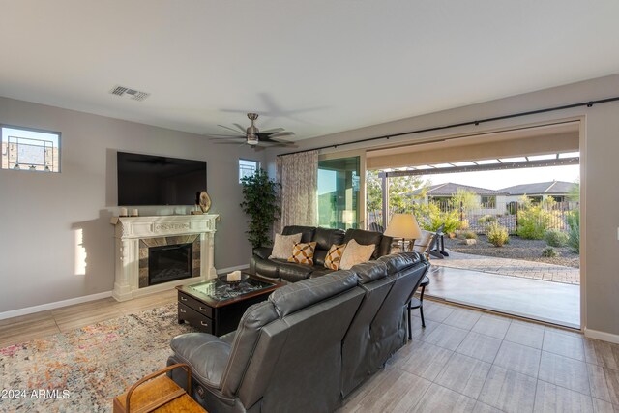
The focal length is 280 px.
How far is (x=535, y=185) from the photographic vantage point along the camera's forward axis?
21.7ft

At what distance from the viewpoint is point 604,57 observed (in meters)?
2.57

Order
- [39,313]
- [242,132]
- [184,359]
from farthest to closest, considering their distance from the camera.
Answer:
[242,132], [39,313], [184,359]

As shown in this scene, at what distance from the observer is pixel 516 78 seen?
299cm

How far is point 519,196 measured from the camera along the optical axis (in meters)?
6.91

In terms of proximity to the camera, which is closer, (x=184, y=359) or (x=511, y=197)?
(x=184, y=359)

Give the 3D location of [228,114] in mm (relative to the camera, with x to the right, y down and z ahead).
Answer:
(-1191, -1355, 4137)

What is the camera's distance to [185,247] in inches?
196

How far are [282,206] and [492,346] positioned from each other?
424 cm

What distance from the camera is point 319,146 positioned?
18.2ft

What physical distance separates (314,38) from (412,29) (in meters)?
0.75

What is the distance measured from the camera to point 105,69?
9.09 ft

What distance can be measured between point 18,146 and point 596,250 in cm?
695

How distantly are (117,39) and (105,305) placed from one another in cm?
347

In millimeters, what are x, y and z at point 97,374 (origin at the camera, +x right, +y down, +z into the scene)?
(-1756, 1392, 2320)

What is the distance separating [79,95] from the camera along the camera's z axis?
344 cm

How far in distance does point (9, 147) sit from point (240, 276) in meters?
3.34

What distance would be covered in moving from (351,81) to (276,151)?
3418mm

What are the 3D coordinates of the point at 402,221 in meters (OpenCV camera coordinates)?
(1.18, 0.20, 3.55)

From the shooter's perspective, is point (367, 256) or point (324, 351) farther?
point (367, 256)

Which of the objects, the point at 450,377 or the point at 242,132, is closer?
the point at 450,377

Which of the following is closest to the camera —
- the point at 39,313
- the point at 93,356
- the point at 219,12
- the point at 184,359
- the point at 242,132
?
the point at 184,359

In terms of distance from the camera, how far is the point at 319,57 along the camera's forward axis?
257 centimetres
